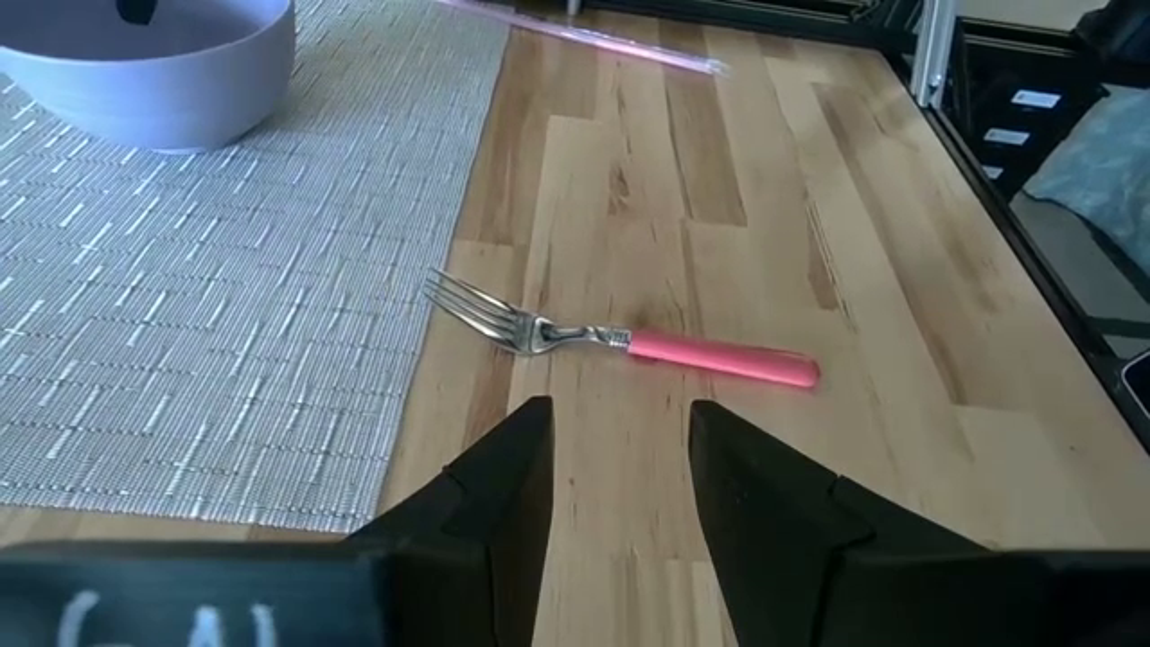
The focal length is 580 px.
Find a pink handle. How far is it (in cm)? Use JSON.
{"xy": [784, 367], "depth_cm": 28.3}
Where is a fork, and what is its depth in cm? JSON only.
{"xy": [525, 333], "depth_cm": 28.7}
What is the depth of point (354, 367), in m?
0.264
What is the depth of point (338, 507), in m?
0.222
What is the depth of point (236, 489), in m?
0.222
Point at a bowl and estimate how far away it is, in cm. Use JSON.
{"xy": [166, 87], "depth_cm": 29.8}
